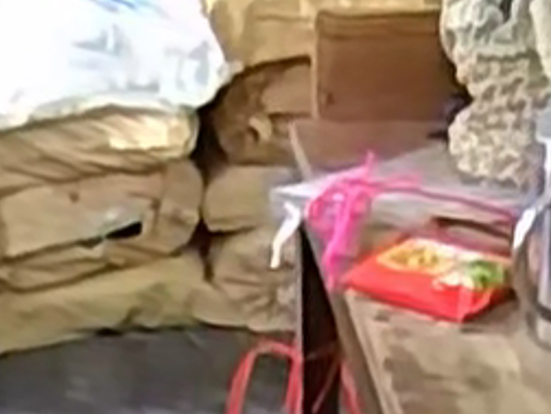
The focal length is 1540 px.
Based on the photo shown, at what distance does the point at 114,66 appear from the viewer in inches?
115.72

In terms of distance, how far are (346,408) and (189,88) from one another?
157.9 centimetres

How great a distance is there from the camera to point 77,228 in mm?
2970

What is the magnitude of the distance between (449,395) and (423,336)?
8.2 centimetres

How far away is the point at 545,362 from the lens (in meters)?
0.859

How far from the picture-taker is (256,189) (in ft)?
9.746

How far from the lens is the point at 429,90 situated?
1263 millimetres

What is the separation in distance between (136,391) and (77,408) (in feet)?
0.366

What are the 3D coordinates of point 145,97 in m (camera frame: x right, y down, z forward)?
(-0.247, -0.207, 2.930)

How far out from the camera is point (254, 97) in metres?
2.952

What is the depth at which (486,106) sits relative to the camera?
1162 millimetres

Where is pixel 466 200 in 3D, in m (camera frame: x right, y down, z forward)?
(0.130, -0.004, 1.070)

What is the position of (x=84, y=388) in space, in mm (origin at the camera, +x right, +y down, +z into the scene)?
(-350, 332, 2793)

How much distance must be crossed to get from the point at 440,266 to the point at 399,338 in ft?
0.266

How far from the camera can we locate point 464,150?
115.6cm

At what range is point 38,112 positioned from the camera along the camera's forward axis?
2.943 m

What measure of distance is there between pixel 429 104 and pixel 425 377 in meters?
0.468
